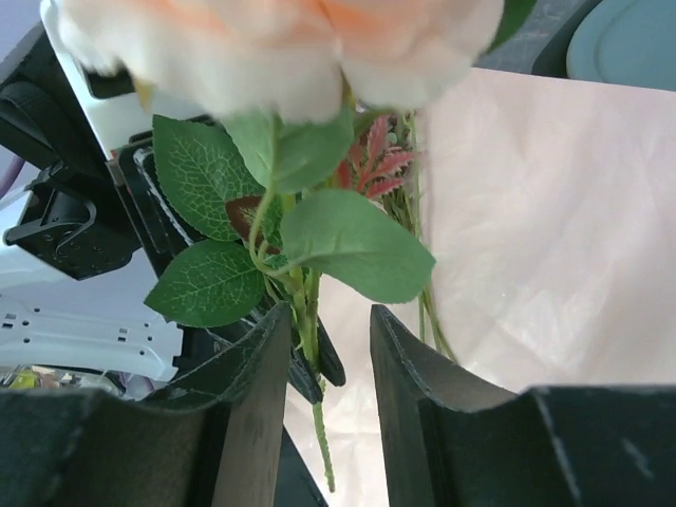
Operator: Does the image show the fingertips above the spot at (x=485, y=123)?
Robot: No.
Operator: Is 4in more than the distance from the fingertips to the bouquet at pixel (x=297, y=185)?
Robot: Yes.
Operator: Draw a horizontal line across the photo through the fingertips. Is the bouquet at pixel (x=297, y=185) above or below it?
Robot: Above.
